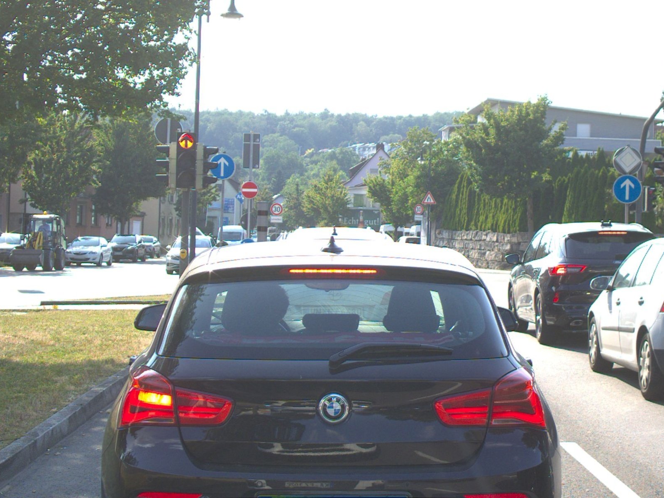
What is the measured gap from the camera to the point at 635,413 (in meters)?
11.9

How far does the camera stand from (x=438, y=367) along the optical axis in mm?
5001

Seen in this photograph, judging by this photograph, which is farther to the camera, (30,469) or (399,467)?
(30,469)

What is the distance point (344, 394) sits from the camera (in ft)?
16.0

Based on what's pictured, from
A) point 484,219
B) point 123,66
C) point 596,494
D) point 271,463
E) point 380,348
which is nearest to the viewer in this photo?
point 271,463

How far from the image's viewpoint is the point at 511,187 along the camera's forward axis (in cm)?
6166

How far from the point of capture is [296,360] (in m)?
4.99

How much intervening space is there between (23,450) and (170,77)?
887 cm

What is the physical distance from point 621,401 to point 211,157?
17304 millimetres

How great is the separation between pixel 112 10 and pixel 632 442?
9.20 m

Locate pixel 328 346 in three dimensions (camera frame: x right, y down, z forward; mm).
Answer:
(-11, 369, 5411)

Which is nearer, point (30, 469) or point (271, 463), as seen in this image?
point (271, 463)

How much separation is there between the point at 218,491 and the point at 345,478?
0.44m

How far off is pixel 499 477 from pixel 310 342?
2.72ft

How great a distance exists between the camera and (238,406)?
4.92 meters

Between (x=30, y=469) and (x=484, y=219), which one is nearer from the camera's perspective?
(x=30, y=469)

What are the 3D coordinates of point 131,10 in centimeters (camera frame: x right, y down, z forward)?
(-236, -278, 1673)

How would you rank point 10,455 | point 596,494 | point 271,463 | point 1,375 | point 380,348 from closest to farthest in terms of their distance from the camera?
1. point 271,463
2. point 380,348
3. point 596,494
4. point 10,455
5. point 1,375

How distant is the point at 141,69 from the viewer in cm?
1662

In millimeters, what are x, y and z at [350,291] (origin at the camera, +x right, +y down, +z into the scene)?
(68, 155, 5284)

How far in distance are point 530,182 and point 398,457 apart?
57.4 m

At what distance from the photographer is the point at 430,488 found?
486 cm

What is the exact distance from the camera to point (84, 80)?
55.4 ft
